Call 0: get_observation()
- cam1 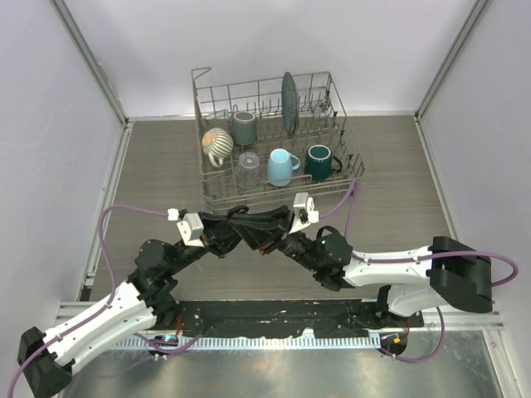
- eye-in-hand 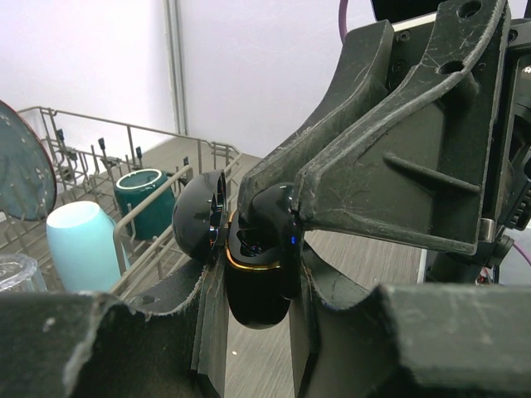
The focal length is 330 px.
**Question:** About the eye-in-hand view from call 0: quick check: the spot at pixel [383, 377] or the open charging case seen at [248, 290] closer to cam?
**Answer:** the spot at pixel [383, 377]

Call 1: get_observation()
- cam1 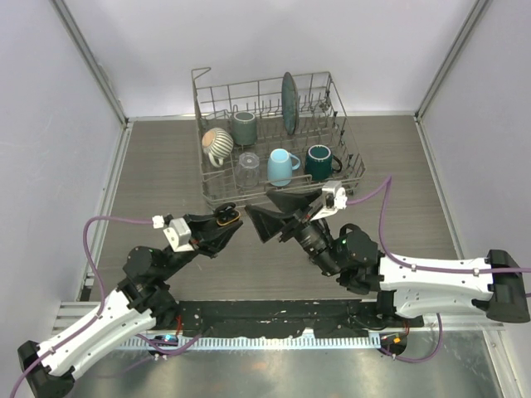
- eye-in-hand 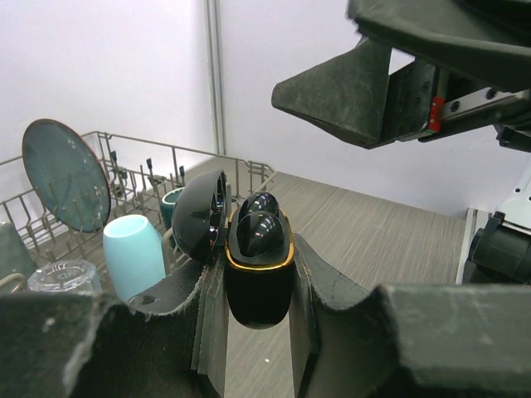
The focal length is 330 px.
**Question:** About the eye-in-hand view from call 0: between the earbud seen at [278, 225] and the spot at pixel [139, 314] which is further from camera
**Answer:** the earbud seen at [278, 225]

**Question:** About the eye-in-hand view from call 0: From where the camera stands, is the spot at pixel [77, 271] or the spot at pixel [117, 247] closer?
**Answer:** the spot at pixel [117, 247]

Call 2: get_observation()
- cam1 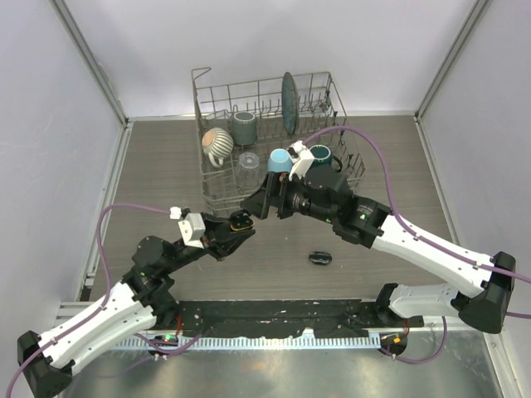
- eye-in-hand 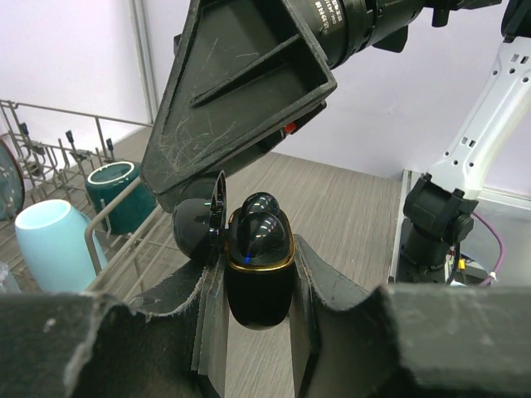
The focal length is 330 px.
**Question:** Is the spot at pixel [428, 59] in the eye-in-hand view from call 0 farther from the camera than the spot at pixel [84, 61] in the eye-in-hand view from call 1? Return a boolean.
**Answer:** false

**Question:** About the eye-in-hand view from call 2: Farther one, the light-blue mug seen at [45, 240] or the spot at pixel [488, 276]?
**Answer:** the spot at pixel [488, 276]

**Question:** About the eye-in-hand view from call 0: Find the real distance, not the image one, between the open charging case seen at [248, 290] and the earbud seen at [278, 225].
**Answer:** about 1 inch

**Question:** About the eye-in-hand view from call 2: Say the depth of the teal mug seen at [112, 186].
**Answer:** about 18 inches

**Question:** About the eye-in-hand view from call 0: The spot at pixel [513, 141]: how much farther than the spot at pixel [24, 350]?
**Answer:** about 7 inches

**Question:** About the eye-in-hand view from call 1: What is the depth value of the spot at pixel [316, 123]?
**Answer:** about 8 inches

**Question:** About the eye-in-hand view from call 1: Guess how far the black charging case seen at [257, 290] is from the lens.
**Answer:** about 4 inches

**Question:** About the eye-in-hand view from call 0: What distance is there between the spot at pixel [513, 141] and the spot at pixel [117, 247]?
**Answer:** about 12 inches

